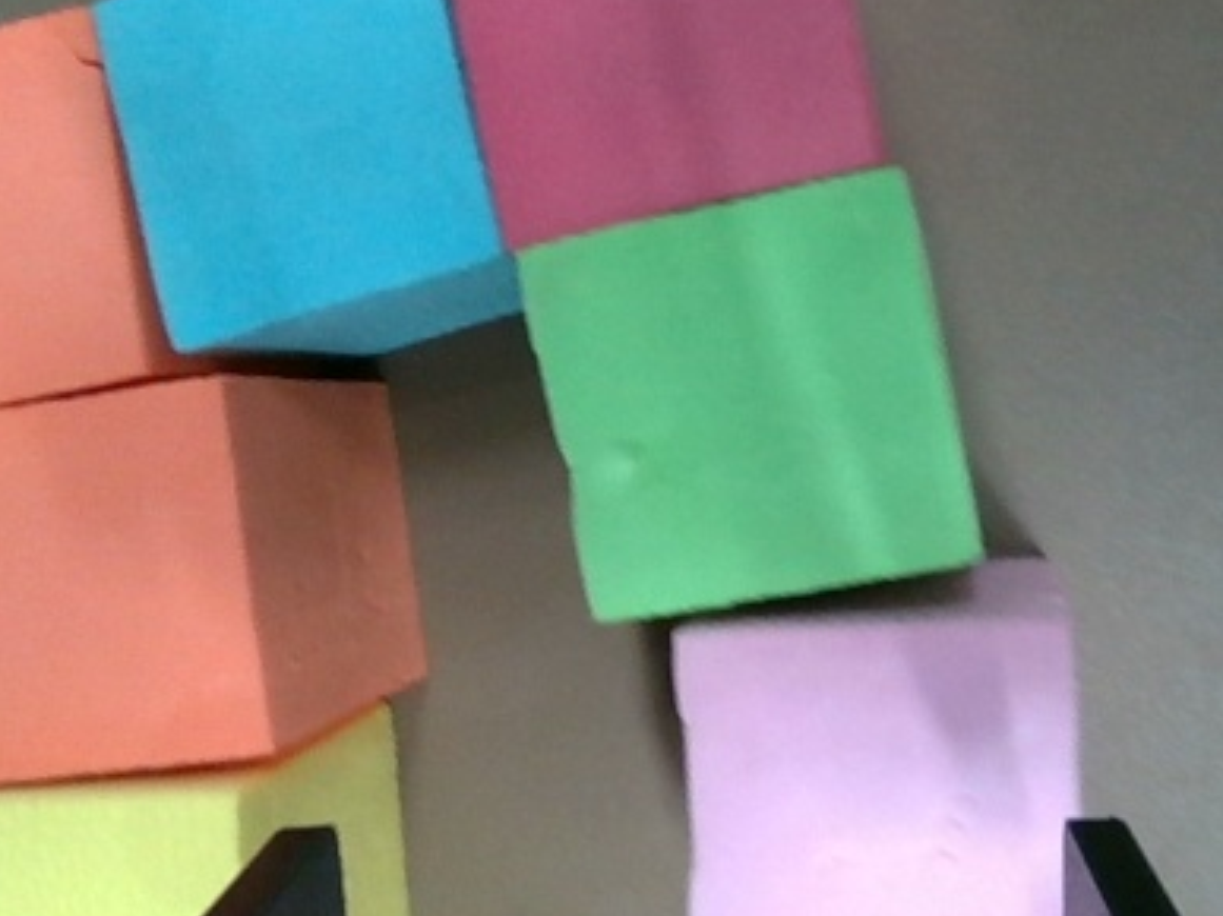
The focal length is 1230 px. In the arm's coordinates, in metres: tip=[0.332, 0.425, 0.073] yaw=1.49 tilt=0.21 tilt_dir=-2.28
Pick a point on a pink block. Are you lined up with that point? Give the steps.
Pink block: pixel (883, 750)
Going straight down, the gripper lands at: (732, 798)
Gap right in the image ≈ 0.021 m
Gap up in the image ≈ 0.008 m
Image right, in the arm's axes = (cos(yaw), sin(yaw)) = (cos(1.49), sin(1.49)) = (0.081, 0.997)
Image up, in the arm's axes = (-sin(yaw), cos(yaw)) = (-0.997, 0.081)
Move = gap right · image right + gap up · image up = 0.021 · (0.081, 0.997) + 0.008 · (-0.997, 0.081) = (-0.006, 0.022) m
Goal = tip + move = (0.332, 0.425) + (-0.006, 0.022) = (0.326, 0.447) m
Distance to move = √((-0.006)² + 0.022²) = 0.023 m
Lined up (within 0.02 m)? 0.023 ≥ 0.02, so no
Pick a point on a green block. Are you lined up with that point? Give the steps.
Green block: pixel (741, 355)
Going straight down, the gripper lands at: (732, 798)
Gap right in the image ≈ 0.001 m
Gap up in the image ≈ 0.065 m
Image right, in the arm's axes = (cos(yaw), sin(yaw)) = (cos(1.49), sin(1.49)) = (0.081, 0.997)
Image up, in the arm's axes = (-sin(yaw), cos(yaw)) = (-0.997, 0.081)
Move = gap right · image right + gap up · image up = 0.001 · (0.081, 0.997) + 0.065 · (-0.997, 0.081) = (-0.065, 0.006) m
Goal = tip + move = (0.332, 0.425) + (-0.065, 0.006) = (0.267, 0.431) m
Distance to move = √((-0.065)² + 0.006²) = 0.065 m
Lined up (within 0.02 m)? 0.065 ≥ 0.02, so no
